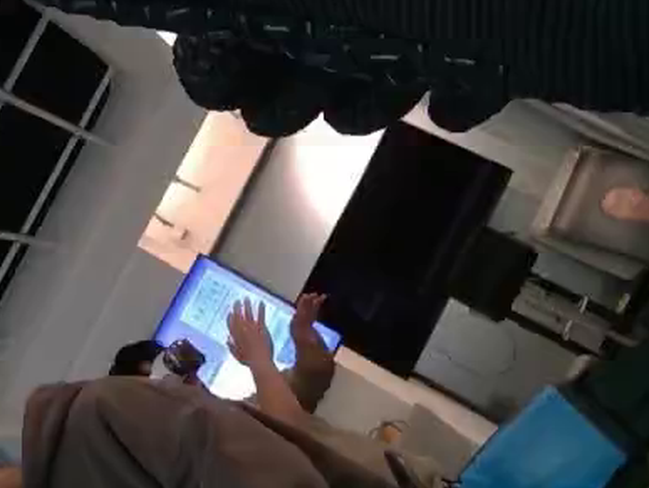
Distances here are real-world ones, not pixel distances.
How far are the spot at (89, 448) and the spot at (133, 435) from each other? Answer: ~5.5 centimetres
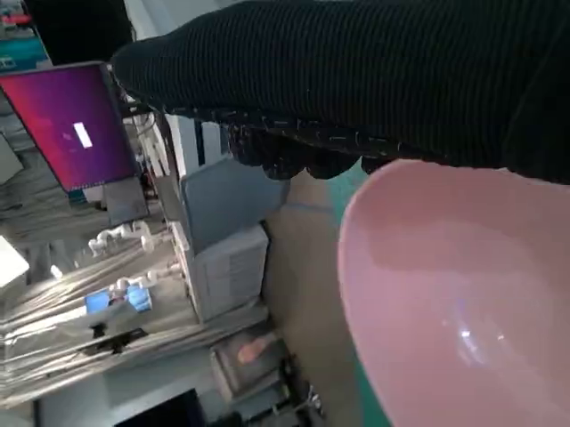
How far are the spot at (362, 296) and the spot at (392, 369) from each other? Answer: ~5.8 centimetres
